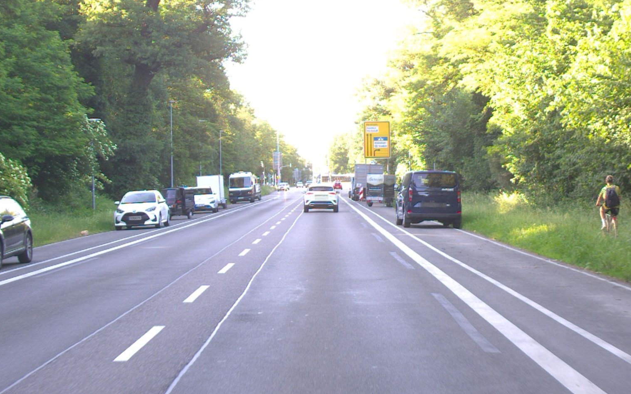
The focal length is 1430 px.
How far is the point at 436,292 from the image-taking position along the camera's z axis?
19489mm

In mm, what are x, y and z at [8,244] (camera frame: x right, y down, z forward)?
(-6022, 919, 28193)

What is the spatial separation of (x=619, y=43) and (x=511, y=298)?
24111 mm

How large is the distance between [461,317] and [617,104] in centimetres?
2580

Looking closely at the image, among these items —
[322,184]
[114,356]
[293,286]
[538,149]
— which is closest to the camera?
[114,356]

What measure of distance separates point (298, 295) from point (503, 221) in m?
27.1

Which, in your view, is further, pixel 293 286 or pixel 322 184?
pixel 322 184

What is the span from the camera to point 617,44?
135ft

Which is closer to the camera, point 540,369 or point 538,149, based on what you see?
point 540,369

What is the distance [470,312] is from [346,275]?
6654 millimetres

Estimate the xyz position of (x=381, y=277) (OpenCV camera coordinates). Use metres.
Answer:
(1.05, 1.28, 22.64)

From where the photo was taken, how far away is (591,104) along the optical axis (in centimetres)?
4234

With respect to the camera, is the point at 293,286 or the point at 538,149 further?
the point at 538,149

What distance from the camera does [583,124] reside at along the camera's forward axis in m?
48.8

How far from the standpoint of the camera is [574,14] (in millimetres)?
49785

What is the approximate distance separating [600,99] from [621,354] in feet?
94.4

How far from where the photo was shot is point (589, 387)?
10.8 meters

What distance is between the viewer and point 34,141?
65.1 meters

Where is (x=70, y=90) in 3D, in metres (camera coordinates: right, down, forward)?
(-11.10, -4.80, 65.06)

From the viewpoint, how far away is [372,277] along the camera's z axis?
2271cm

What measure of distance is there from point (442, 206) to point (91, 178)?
3472 cm

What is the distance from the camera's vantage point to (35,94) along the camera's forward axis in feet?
209

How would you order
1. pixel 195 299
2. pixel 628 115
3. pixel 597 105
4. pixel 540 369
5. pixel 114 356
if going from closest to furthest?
1. pixel 540 369
2. pixel 114 356
3. pixel 195 299
4. pixel 597 105
5. pixel 628 115
